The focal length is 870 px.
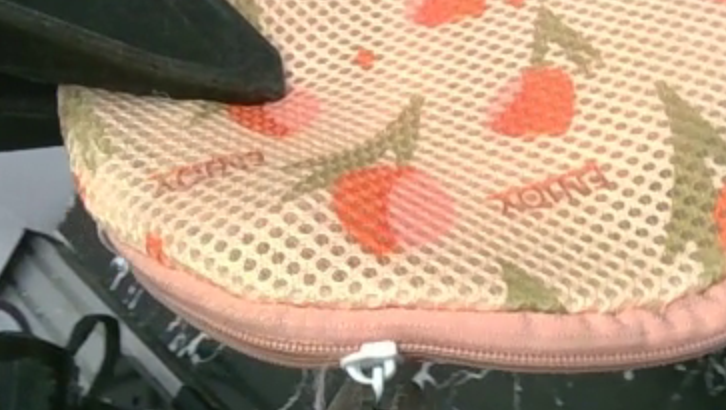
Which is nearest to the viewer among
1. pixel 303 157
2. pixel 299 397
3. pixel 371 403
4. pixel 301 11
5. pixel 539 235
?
pixel 371 403

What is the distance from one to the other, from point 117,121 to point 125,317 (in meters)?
0.444

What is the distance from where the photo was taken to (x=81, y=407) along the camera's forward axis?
0.438m

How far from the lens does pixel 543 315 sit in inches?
5.50

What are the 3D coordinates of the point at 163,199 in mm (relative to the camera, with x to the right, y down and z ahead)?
(-37, -1, 164)

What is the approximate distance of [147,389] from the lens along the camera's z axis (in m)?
0.544

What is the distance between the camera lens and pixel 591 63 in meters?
0.182

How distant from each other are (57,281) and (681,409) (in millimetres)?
518

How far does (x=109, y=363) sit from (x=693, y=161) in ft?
1.588

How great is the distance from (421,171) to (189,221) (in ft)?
0.145

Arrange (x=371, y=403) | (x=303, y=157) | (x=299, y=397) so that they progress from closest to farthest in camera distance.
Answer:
(x=371, y=403), (x=303, y=157), (x=299, y=397)

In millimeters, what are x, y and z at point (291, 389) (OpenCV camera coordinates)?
(-38, 99, 460)

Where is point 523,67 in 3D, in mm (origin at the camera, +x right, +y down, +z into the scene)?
(34, -29, 185)

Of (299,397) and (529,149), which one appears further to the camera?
(299,397)

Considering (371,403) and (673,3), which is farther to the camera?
(673,3)

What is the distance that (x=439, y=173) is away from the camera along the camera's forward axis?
167 millimetres

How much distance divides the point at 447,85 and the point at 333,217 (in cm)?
4.6

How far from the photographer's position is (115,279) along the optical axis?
2.059 feet

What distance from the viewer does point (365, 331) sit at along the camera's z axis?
14.3 cm

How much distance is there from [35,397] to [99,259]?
253 millimetres

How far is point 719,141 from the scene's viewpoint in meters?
0.159

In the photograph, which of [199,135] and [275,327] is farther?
[199,135]

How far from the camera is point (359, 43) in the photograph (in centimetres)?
20.1
